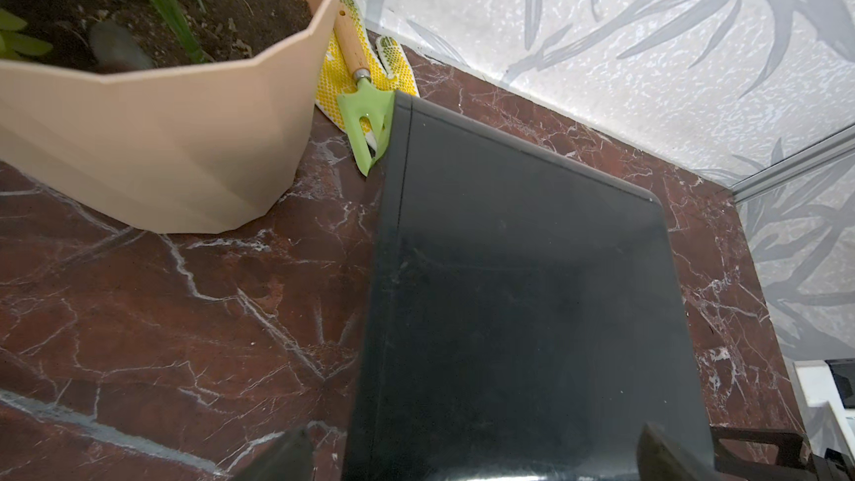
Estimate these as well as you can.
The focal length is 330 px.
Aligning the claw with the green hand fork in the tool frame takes 11.1cm left and 6.2cm up.
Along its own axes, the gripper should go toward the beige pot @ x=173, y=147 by 13.5cm left and 6.1cm up.
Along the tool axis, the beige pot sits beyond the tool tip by 9.2cm.
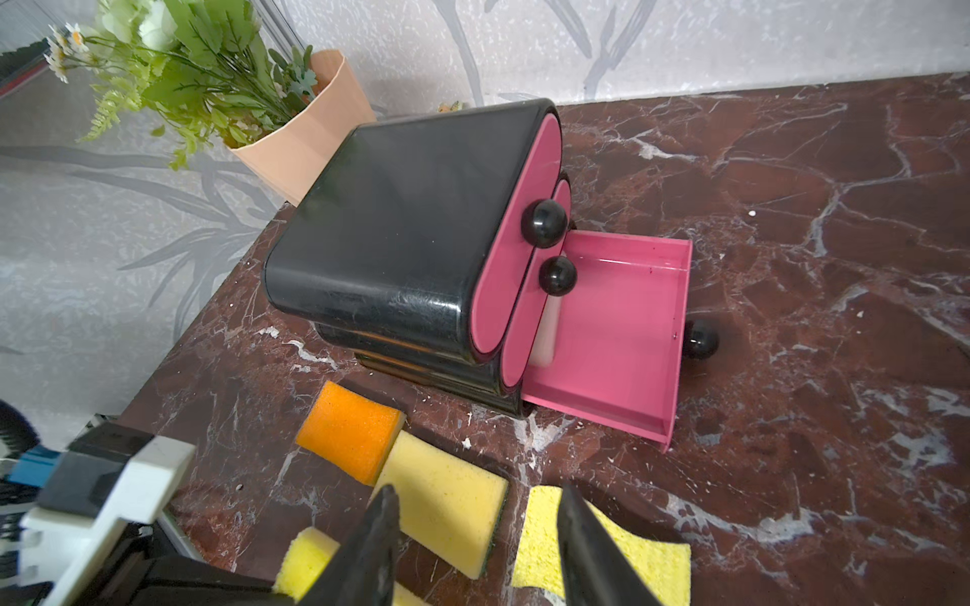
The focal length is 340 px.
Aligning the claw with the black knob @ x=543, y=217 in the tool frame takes 4.3cm right and 3.7cm up.
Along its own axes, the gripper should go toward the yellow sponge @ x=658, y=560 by 12.0cm right and 15.1cm down.
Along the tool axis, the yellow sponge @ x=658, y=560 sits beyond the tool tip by 6.8cm.
